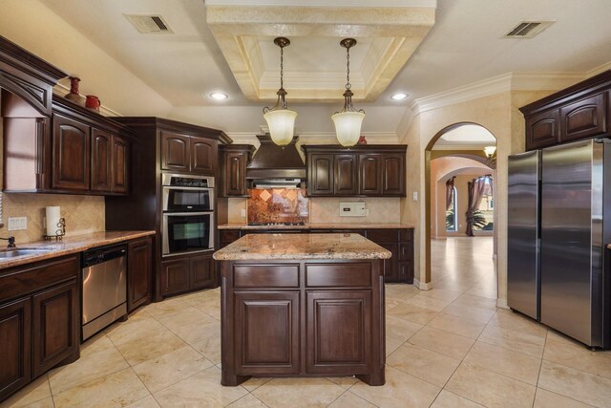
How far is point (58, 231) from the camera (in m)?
2.785
